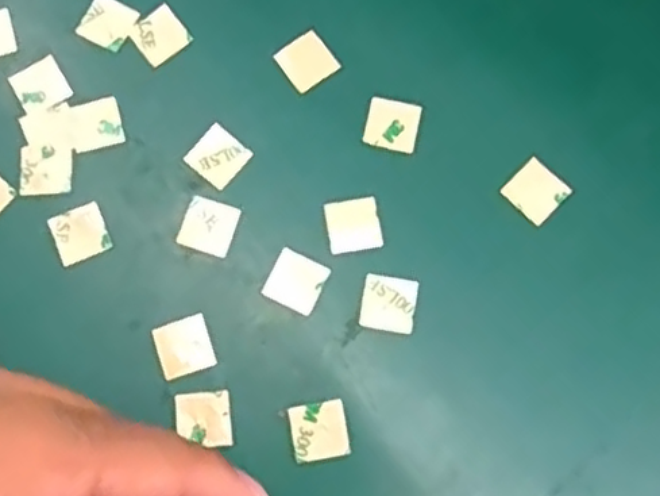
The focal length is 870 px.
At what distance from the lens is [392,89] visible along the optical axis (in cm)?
26.6

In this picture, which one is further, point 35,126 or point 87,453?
point 35,126

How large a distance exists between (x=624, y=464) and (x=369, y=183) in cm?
10.7

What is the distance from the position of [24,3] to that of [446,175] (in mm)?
143

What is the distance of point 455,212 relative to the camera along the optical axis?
10.25 inches

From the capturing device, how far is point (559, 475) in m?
0.246

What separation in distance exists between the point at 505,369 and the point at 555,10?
113 millimetres

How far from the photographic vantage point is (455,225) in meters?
0.260

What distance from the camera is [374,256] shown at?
0.256 meters

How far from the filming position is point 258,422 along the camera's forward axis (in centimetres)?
24.6

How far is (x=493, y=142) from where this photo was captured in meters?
0.265

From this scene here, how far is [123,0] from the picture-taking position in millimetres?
270

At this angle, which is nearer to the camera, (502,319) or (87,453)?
(87,453)

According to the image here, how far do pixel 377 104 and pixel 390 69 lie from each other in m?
0.013

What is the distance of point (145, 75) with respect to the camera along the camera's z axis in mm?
265

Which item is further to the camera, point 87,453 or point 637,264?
point 637,264

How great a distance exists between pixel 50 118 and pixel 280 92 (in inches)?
2.78

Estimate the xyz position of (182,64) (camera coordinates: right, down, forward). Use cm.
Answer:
(-4.6, -5.7, 26.6)

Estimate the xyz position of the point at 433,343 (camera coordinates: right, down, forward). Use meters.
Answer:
(0.030, 0.027, 0.252)

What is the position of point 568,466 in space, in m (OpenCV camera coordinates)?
(0.066, 0.061, 0.247)

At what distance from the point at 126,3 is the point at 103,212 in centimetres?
6.9
